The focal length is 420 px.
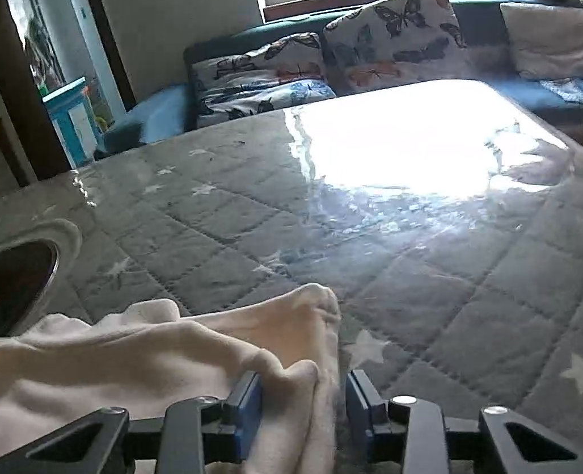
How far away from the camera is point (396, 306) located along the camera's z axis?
205mm

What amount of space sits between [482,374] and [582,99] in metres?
1.65

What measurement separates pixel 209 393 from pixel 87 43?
181.28 inches

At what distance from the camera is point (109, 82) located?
3.91 meters

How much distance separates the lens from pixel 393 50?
1712mm

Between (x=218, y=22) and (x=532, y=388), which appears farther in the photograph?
(x=218, y=22)

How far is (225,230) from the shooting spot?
1.019 feet

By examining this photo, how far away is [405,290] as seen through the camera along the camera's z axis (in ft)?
0.70

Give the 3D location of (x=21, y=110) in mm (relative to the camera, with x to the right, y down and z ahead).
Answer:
(-1679, -829, 2154)

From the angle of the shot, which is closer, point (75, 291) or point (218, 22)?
point (75, 291)

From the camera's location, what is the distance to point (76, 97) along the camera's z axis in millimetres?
3069

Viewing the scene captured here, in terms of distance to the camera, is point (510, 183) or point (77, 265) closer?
point (510, 183)

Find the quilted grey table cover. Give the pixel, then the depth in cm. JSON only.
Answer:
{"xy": [471, 285], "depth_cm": 20.3}

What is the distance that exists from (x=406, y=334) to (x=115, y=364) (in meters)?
0.14

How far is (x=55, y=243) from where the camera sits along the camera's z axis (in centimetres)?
38.6

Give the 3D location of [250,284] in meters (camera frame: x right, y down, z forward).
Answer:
(-0.024, 0.028, 0.246)

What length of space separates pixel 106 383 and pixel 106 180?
0.39 metres

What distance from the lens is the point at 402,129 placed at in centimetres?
40.8
